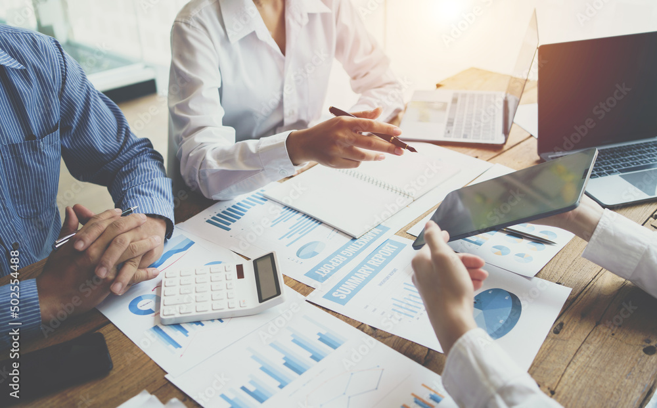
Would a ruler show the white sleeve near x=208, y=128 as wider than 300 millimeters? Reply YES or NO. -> NO
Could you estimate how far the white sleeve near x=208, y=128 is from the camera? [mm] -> 847 millimeters
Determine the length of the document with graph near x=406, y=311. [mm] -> 265 millimeters
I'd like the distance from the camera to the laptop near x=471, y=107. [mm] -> 1021 millimeters
